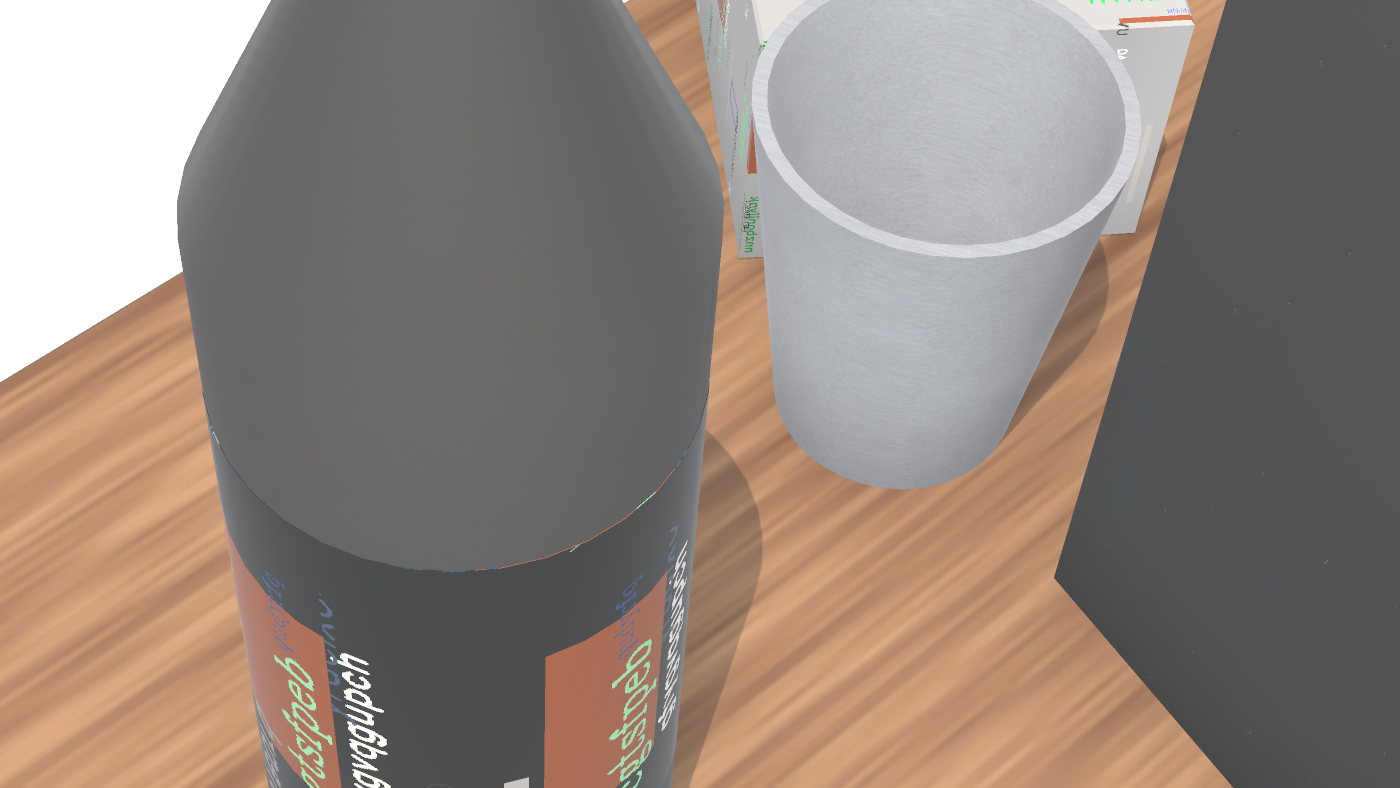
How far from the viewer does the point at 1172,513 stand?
0.509 metres

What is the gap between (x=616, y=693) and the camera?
0.428 meters

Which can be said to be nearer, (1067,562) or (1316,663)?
(1316,663)

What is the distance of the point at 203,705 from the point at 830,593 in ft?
0.427

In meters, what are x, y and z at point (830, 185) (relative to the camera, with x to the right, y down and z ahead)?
(0.028, -0.044, 0.568)

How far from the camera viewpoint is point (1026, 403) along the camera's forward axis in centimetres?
58.9

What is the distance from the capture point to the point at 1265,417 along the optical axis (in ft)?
1.531

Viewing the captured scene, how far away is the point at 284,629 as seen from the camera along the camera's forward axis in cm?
41.2

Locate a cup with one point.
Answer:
(938, 167)

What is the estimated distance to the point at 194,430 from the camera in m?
0.573

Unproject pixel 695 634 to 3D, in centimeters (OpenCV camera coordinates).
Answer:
(-0.1, 4.9, 55.0)

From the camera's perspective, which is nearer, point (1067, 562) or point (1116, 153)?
point (1116, 153)

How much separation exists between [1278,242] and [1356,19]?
5.2cm

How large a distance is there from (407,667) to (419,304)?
0.265 ft

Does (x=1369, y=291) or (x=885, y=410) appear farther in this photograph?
(x=885, y=410)

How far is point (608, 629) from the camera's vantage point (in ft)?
1.342

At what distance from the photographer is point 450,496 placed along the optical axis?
14.34 inches

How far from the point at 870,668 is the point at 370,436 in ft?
0.702
